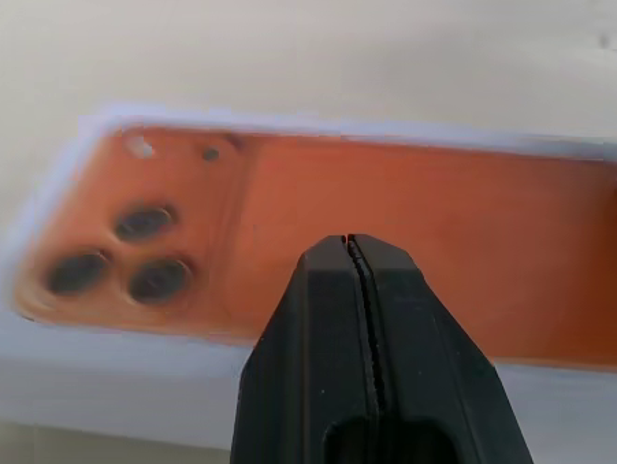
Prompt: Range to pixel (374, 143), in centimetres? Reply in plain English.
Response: From the lens, pixel (374, 143) is about 14.3 cm away.

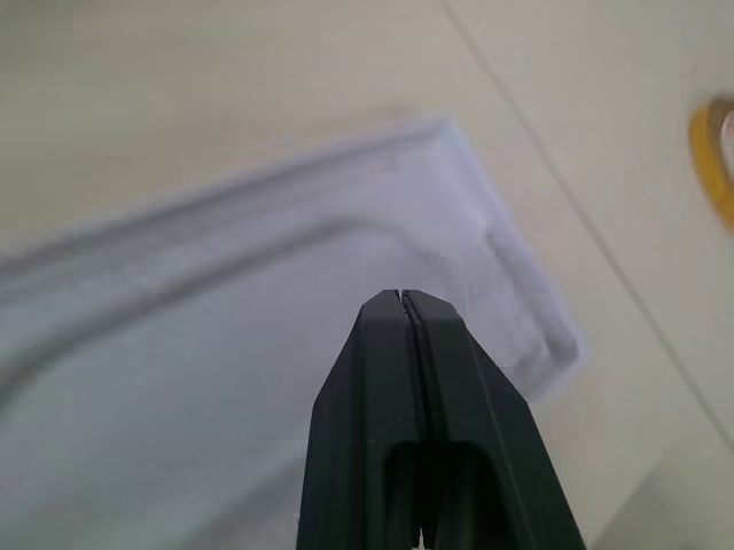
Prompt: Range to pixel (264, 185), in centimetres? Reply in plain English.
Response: From the lens, pixel (264, 185) is about 13.9 cm away.

